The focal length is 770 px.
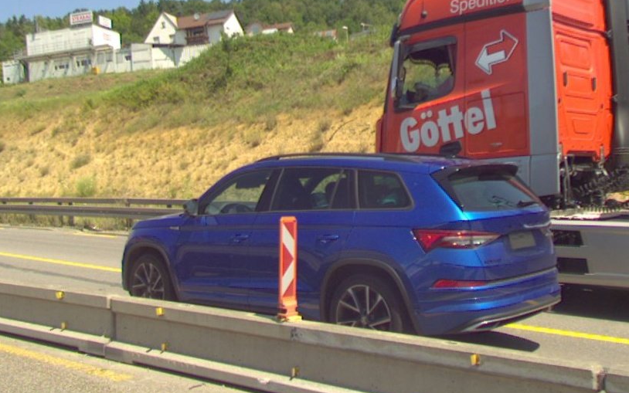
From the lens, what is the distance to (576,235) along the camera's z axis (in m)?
5.50

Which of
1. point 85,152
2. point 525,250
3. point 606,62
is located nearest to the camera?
point 525,250

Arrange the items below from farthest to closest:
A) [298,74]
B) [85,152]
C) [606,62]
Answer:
[85,152] > [298,74] > [606,62]

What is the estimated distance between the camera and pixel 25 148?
41386 mm

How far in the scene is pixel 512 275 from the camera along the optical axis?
529 centimetres

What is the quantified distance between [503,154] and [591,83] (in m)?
1.86

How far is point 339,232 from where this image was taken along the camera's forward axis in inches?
240

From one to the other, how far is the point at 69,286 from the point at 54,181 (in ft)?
81.8

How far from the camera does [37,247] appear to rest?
56.2 feet

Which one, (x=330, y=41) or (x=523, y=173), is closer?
(x=523, y=173)

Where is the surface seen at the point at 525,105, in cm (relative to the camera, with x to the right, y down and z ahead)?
(225, -96, 837)

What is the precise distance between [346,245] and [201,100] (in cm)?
2856

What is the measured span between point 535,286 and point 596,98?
323 centimetres

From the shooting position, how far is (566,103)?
7.93m

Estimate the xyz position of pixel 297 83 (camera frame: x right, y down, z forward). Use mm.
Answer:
(-666, -4368, 30477)

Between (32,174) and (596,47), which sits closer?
(596,47)

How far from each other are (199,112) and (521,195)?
2829 centimetres

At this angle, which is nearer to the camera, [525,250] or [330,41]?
[525,250]

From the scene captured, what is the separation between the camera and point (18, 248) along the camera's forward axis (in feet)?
55.9

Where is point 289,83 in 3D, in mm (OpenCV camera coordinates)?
(-1028, -4403, 30739)

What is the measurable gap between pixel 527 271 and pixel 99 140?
110 ft

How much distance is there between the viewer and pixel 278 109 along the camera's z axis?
28764 millimetres

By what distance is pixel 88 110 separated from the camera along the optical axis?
41.4 m
